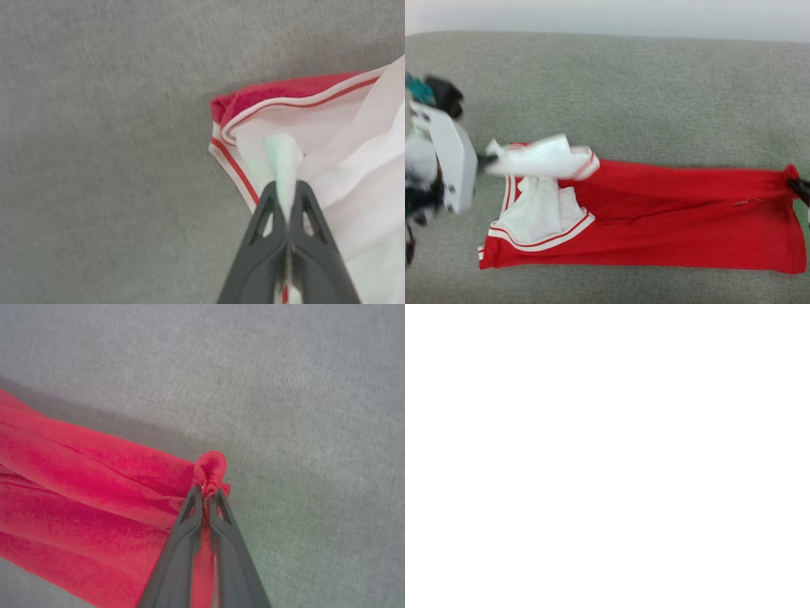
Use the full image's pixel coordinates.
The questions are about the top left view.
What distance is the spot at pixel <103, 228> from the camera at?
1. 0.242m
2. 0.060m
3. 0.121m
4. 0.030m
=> 1. 0.242m
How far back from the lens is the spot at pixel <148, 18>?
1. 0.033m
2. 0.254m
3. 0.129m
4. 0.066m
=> 2. 0.254m
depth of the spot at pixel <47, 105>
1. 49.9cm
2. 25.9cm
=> 2. 25.9cm
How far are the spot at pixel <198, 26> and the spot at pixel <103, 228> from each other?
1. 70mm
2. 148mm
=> 2. 148mm
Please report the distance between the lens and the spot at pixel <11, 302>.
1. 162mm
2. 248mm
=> 2. 248mm
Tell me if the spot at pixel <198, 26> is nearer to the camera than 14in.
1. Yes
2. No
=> 1. Yes
